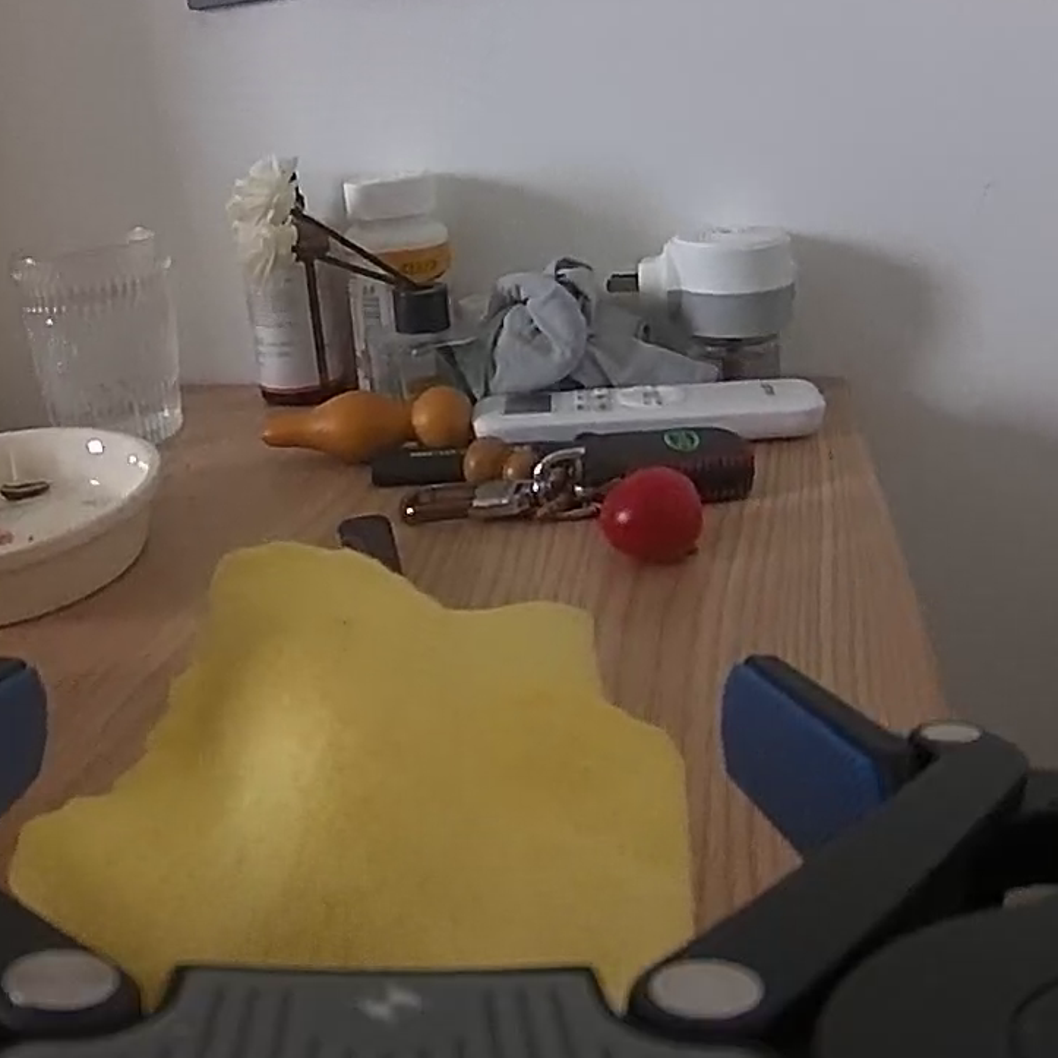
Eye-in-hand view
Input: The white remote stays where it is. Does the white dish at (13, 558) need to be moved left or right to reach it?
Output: right
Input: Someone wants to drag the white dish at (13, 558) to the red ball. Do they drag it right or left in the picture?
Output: right
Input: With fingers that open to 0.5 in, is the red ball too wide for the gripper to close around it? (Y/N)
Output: Y.
